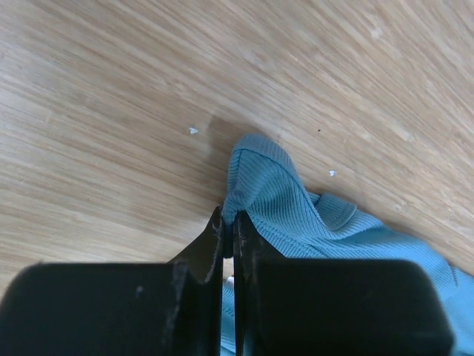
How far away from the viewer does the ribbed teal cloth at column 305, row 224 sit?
Around 15.0 cm.

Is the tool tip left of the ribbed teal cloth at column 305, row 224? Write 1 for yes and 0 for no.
1

